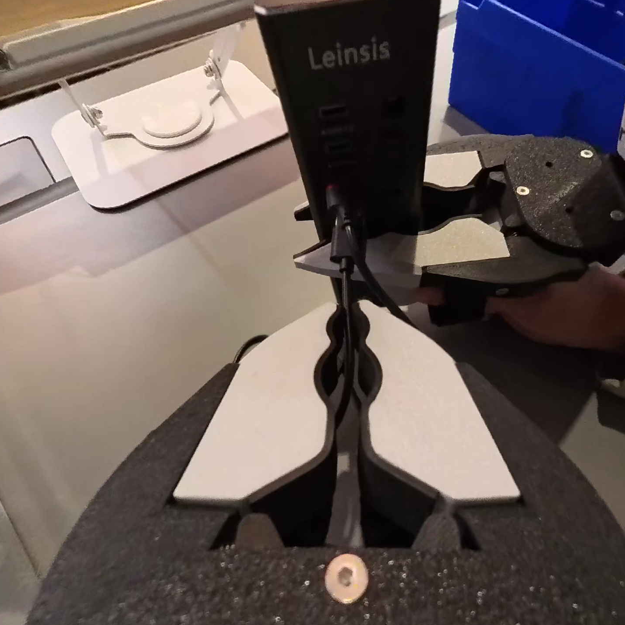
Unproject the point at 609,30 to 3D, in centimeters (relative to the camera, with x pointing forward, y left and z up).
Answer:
(37.6, -33.3, 31.2)

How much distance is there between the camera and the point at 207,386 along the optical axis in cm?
9.0

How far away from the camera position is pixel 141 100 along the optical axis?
17.14 inches

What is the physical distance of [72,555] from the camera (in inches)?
2.27

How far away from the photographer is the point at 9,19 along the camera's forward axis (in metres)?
0.244

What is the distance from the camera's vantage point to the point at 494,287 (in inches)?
5.95

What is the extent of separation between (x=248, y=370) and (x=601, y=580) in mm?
80

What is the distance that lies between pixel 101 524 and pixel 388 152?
13.6cm

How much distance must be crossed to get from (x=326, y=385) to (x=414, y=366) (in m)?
0.025

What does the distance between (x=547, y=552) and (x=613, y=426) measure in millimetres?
236

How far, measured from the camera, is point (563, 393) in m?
0.226

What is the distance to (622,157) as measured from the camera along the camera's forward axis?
15.7cm

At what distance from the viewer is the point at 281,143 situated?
0.389m

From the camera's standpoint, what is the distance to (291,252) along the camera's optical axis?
315 millimetres

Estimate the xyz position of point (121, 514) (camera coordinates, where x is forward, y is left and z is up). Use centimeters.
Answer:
(6.3, 3.2, -3.5)

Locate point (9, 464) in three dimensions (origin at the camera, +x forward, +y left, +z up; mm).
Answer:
(251, 195, -101)
